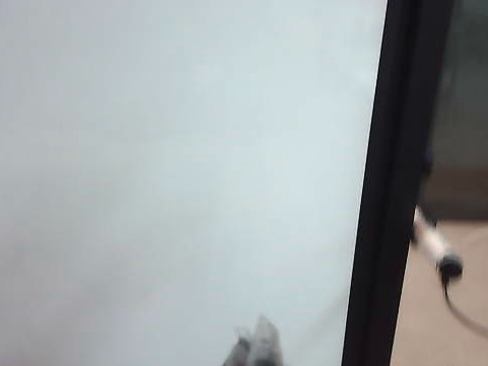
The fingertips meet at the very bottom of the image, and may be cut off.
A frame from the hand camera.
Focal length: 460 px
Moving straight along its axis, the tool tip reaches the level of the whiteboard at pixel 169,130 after 20.8 centimeters.
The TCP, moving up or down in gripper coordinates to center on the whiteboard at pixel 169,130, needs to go 5.5 centimeters down.
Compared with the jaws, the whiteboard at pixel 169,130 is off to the left.
